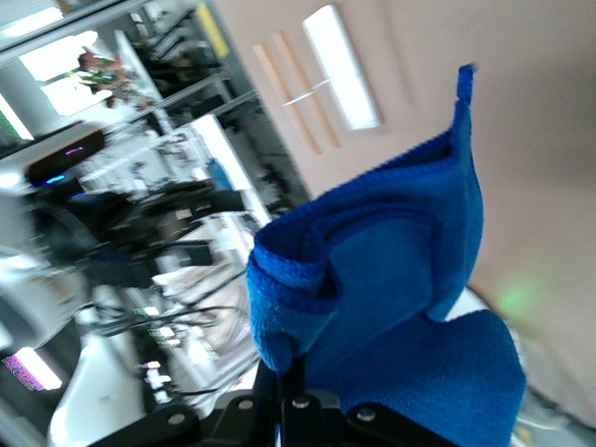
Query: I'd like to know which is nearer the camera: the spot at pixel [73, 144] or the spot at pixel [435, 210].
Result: spot at pixel [435, 210]
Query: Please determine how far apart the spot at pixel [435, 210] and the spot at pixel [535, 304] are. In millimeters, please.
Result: 588
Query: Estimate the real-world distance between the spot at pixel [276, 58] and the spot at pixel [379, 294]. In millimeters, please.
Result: 885
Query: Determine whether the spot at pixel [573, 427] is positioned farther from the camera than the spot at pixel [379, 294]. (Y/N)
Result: Y
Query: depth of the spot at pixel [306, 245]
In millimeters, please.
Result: 151
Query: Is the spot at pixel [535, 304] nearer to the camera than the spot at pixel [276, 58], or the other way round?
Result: spot at pixel [535, 304]
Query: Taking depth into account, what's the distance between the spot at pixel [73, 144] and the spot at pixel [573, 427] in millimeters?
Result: 902
